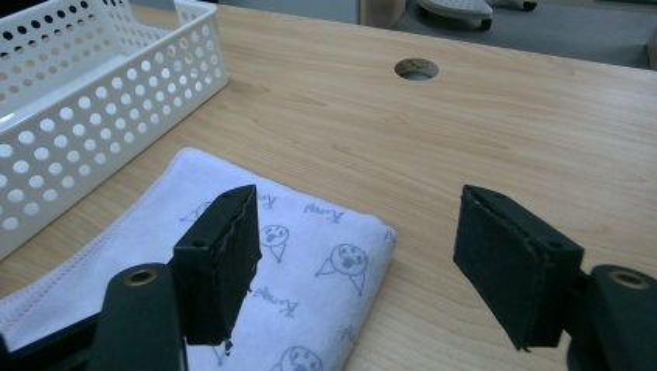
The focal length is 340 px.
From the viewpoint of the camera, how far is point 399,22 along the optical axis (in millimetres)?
1763

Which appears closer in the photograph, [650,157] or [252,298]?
[252,298]

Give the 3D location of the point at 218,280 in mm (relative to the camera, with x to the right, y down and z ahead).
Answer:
(-22, 19, 69)

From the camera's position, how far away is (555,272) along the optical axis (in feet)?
0.213

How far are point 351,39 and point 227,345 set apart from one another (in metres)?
0.396

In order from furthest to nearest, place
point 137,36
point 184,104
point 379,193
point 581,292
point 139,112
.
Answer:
point 137,36 > point 184,104 > point 139,112 > point 379,193 > point 581,292

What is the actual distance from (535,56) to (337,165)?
28.3 cm

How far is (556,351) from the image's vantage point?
182mm

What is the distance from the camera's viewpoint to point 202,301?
0.069 m

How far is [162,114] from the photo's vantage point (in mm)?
318

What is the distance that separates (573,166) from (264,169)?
0.253 metres

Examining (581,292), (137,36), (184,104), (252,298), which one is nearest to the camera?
(581,292)

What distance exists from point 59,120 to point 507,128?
1.188 feet

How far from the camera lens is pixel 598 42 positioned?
1497 mm

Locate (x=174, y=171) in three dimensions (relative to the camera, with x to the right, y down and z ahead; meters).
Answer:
(-0.113, -0.010, 0.248)

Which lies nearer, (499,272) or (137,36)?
(499,272)

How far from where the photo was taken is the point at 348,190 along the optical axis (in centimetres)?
26.9

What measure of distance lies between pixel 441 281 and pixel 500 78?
0.256m

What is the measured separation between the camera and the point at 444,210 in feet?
0.818

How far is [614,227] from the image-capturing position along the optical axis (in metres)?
0.231

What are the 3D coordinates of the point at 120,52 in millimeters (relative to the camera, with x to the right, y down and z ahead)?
(-280, -180, 451)

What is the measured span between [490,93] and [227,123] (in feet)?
0.878
